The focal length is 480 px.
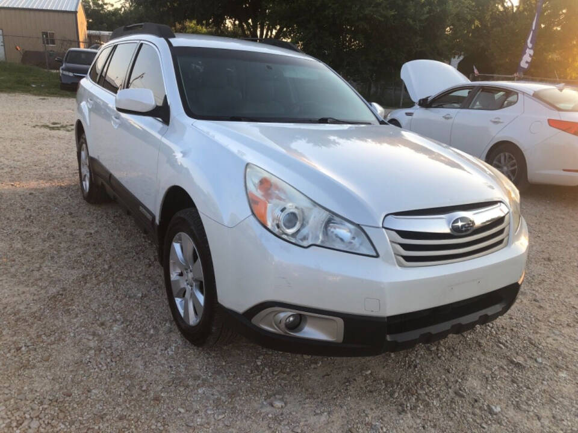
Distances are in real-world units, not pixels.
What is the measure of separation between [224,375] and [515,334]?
6.10 ft

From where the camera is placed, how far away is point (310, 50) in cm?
2208

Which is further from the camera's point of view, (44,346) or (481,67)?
(481,67)

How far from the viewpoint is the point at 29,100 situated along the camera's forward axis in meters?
14.8

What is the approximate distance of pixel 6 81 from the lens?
19.2 metres

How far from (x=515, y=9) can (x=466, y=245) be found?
120ft

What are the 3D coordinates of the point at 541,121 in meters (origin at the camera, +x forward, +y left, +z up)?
(5.94, -3.15, 1.19)

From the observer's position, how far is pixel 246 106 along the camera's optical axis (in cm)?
320

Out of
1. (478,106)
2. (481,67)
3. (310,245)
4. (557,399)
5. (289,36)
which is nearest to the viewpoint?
(310,245)

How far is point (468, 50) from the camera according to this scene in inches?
1287

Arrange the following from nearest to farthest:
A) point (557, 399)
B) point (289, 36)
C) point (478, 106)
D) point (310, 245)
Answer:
point (310, 245) < point (557, 399) < point (478, 106) < point (289, 36)

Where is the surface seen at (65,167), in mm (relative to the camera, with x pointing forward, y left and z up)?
(6668, 3130, 687)

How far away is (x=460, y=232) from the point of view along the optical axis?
221 cm

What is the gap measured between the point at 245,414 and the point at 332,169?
1235 mm

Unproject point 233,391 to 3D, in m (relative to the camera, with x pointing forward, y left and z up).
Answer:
(2.40, 0.28, -0.88)

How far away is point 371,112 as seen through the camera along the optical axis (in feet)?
12.5

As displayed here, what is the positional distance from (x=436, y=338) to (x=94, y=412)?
161 cm

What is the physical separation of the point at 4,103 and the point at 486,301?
14.8m

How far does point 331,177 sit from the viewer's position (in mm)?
2227

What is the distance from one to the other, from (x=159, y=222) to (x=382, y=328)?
157 centimetres

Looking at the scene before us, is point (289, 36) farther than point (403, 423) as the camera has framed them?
Yes

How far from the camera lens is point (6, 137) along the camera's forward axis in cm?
859
